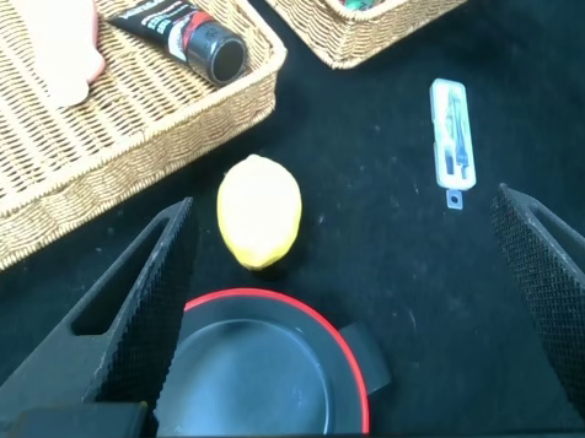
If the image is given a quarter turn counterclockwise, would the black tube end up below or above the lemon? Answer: Below
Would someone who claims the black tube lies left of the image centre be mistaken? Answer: No
